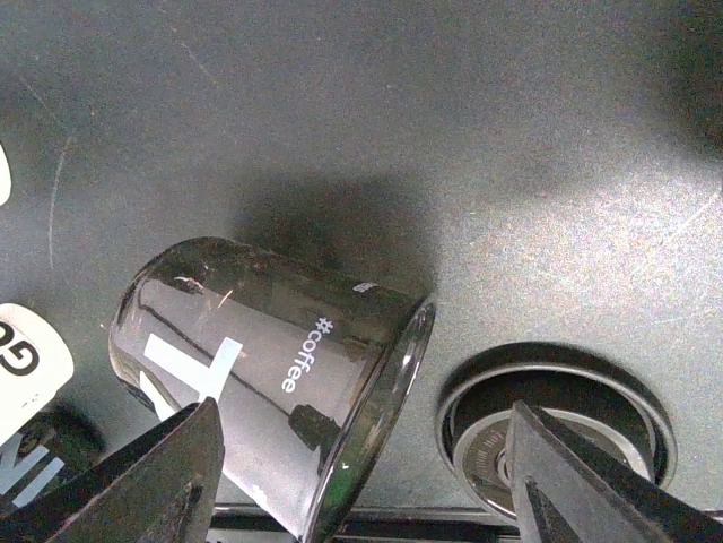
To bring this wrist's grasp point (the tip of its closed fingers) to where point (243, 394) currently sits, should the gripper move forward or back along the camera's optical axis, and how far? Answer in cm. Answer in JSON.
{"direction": "forward", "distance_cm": 2.3}

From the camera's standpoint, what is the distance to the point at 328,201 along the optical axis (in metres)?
0.162

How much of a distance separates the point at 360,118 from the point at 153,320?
9.2 centimetres

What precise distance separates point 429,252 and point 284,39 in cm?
8.5

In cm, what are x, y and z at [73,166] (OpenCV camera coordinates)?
(-12.8, -4.8, 19.4)

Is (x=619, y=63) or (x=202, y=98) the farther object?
(x=202, y=98)

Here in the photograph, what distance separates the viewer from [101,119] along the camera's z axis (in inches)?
6.96

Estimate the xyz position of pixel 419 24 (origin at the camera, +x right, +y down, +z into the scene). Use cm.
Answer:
(1.6, -7.1, 12.5)

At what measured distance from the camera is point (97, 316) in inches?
9.48

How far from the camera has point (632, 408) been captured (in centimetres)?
15.3

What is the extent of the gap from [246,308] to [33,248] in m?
0.175

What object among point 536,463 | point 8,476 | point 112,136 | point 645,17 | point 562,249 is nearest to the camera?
point 536,463

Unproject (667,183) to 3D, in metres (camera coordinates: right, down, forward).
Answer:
(0.086, -0.026, 0.124)

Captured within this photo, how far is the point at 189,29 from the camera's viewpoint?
147mm

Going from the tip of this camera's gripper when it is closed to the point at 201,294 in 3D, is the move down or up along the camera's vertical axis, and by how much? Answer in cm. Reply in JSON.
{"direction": "up", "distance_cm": 2.7}

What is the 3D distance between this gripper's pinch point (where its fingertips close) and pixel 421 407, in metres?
0.106

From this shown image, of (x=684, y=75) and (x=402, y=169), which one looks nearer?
(x=684, y=75)

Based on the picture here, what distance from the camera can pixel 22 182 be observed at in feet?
0.687

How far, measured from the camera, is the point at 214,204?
179 millimetres

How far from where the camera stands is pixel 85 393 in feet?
0.933

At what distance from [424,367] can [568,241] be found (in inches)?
3.03

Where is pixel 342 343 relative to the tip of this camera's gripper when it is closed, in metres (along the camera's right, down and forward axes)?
(-0.006, -0.015, 0.021)

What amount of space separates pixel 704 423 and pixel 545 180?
0.107 meters

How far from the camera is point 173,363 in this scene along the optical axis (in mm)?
130

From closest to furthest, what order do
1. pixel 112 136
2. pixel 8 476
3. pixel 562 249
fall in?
pixel 562 249
pixel 112 136
pixel 8 476

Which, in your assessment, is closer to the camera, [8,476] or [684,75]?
[684,75]

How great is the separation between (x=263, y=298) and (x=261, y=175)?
5.7cm
